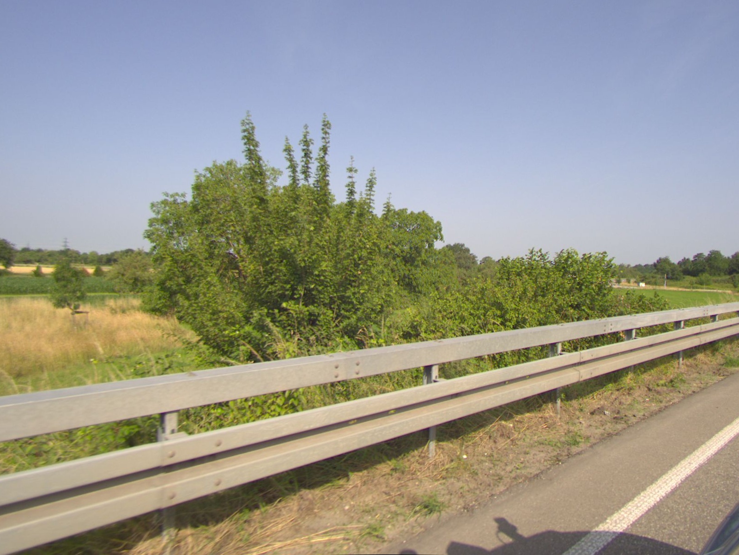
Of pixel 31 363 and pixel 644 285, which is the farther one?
pixel 31 363

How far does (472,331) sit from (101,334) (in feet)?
62.0

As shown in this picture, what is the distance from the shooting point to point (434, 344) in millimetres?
8712

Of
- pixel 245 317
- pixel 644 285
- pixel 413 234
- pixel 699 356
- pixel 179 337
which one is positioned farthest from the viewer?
pixel 413 234

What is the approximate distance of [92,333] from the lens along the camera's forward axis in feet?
75.5

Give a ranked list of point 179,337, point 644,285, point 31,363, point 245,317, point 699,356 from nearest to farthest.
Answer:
point 179,337, point 245,317, point 699,356, point 644,285, point 31,363

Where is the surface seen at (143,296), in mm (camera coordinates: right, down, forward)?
(-17453, 1385, 36376)

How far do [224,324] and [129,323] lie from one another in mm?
23744

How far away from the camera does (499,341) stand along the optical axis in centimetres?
954

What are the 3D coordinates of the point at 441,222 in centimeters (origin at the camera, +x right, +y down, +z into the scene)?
(1052, -765, 6628)

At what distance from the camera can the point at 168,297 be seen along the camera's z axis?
118 ft

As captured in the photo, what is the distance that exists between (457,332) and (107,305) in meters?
33.0

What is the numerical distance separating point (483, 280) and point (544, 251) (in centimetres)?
284

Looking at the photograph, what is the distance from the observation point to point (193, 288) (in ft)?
24.7

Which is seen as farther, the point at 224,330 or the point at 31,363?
the point at 31,363

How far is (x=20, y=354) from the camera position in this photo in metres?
19.4

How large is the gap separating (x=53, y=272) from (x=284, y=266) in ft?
72.3

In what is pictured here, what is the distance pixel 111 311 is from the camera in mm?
35512

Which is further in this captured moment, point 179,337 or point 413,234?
point 413,234

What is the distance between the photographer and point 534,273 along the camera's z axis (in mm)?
12123

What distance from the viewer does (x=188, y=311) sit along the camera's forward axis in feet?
23.5

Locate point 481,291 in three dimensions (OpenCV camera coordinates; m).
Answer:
(2.56, 0.29, 10.35)

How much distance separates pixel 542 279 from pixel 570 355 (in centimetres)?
216
